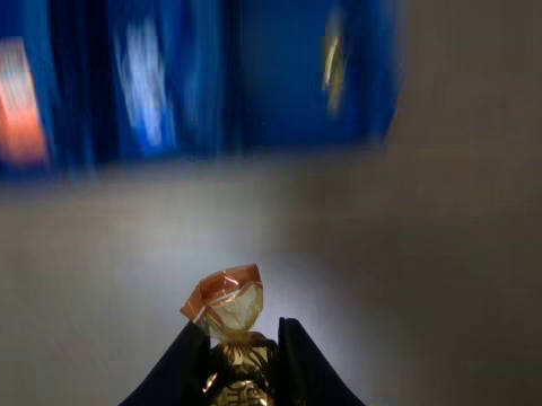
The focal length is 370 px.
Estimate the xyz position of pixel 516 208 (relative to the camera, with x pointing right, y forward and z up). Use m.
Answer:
(0.176, 0.274, -0.004)

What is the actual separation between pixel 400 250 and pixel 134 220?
0.20m

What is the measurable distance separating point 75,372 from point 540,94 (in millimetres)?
402

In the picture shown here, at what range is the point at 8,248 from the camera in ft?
0.90

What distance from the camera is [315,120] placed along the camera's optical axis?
0.25 metres

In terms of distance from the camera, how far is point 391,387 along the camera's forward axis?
0.888 ft

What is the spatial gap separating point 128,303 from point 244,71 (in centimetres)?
19.2

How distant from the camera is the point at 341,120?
252 mm

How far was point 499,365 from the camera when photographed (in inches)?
10.65

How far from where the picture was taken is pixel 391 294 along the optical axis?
0.893ft

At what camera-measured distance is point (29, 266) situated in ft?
0.90

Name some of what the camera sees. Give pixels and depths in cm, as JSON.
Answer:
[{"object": "gold-wrapped candy", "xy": [229, 321], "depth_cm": 8.6}]

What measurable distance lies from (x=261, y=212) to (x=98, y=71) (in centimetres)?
14.5

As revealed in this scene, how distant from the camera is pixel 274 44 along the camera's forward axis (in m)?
0.26

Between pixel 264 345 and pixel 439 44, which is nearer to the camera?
pixel 264 345

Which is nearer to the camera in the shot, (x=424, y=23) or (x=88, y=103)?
(x=88, y=103)

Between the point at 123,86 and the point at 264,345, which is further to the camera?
the point at 123,86

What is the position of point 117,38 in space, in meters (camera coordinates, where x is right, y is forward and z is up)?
(-0.100, 0.235, 0.107)
